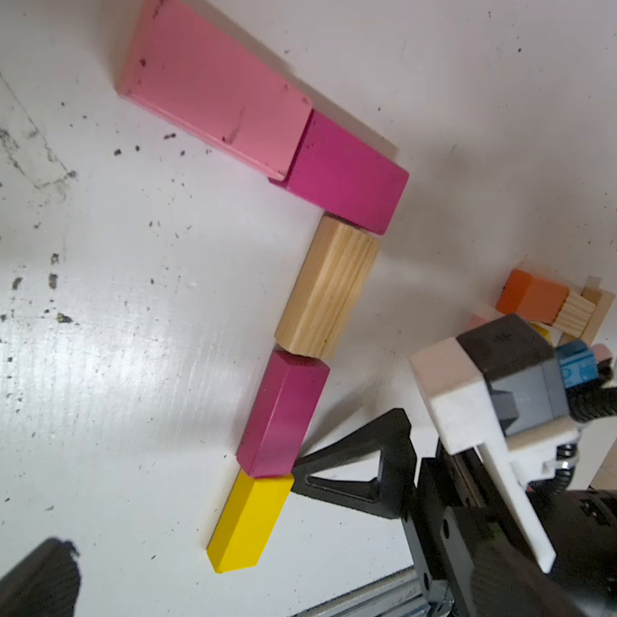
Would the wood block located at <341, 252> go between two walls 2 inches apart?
Yes.
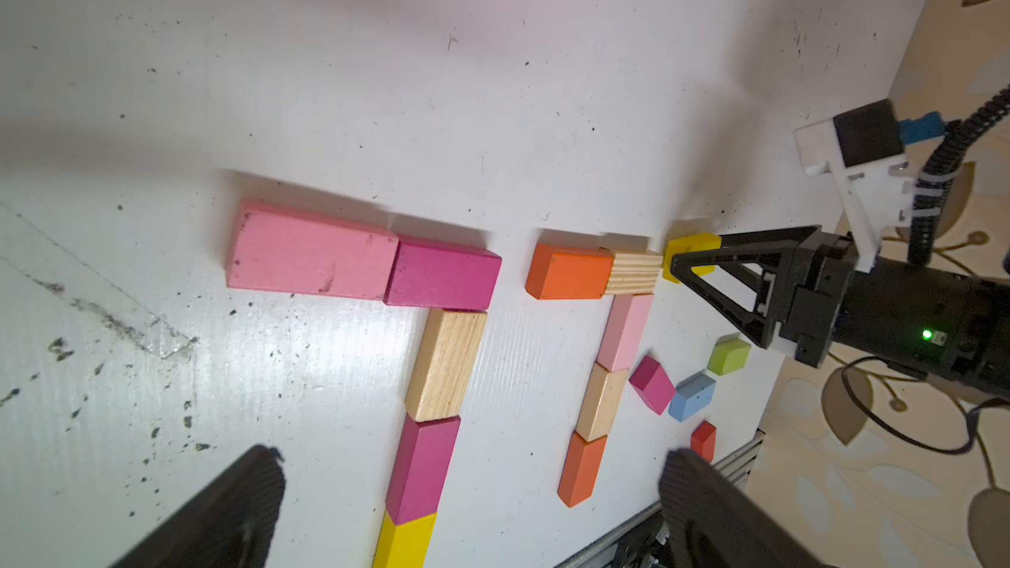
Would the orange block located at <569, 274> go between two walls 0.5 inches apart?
No.
